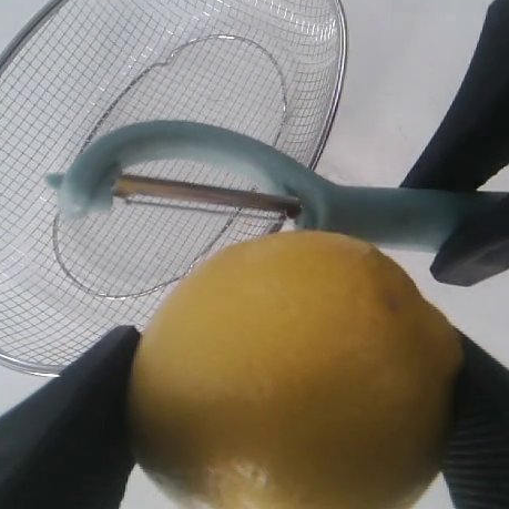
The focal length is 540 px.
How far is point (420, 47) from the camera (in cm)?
39.5
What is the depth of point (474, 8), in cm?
39.8
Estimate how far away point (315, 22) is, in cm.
35.5
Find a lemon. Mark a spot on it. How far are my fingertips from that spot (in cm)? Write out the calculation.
Where the fingertips would meet: at (284, 363), depth ≈ 12.0 cm
Lemon: at (296, 365), depth ≈ 9.0 cm
Ahead = object depth − fingertip depth = 9.0 − 12.0 = -3.0 cm
Right of the fingertips ≈ 0.2 cm
Down from the fingertips ≈ -0.8 cm
Distance = √(ahead² + right² + down²) = √((-3.0)² + 0.2² + (-0.8)²) = 3.1 cm
